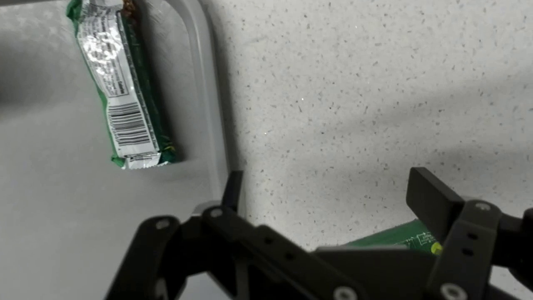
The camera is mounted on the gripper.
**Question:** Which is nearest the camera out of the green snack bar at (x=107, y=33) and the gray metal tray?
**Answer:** the green snack bar

